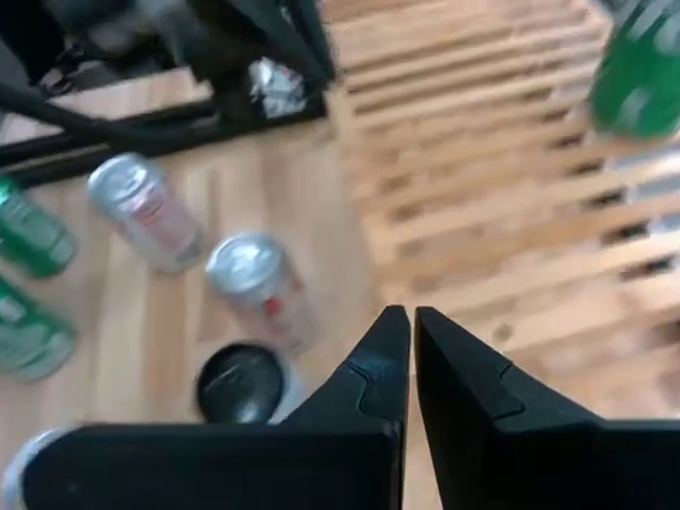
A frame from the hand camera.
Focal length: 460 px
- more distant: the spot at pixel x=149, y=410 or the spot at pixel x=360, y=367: The spot at pixel x=149, y=410
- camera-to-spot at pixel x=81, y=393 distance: 45.0 cm
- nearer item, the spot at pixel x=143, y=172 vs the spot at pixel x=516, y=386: The spot at pixel x=516, y=386
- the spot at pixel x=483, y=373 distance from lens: 7.1 cm
